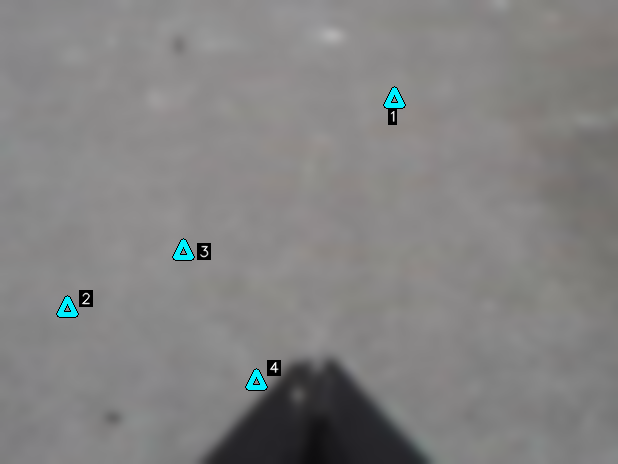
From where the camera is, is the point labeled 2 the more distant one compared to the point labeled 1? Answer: no
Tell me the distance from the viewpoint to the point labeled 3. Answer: 0.345 meters, roughly.
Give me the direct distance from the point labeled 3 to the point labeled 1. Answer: Looks like 0.141 meters.
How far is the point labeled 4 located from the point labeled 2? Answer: 0.069 meters
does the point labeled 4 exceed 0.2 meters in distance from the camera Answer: yes
